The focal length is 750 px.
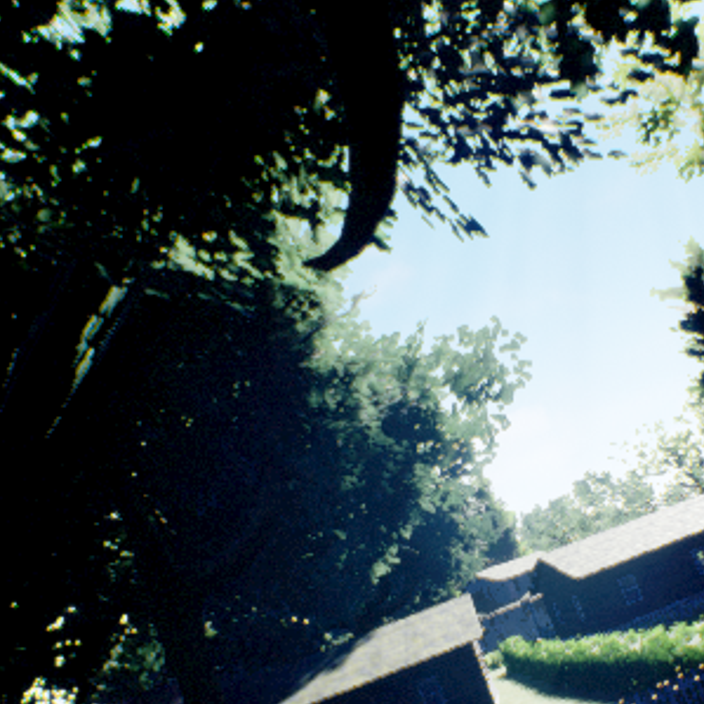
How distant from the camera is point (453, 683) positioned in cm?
3282

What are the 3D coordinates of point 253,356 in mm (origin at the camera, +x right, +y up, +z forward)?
(-2957, -415, 25825)

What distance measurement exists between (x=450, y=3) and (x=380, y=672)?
31.5 meters

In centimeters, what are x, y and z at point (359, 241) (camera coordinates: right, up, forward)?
(10, 74, 577)

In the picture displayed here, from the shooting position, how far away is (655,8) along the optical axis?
640 cm

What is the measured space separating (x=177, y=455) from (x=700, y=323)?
32.3 metres

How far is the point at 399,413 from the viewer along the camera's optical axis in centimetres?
3009

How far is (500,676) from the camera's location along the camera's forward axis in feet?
163

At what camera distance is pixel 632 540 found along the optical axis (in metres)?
42.5

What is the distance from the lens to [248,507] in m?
31.8

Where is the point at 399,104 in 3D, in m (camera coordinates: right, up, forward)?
(0.36, 1.54, 5.31)

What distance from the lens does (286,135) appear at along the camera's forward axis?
9.70m

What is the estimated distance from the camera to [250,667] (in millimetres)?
55177

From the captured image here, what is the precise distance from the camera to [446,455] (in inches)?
1268
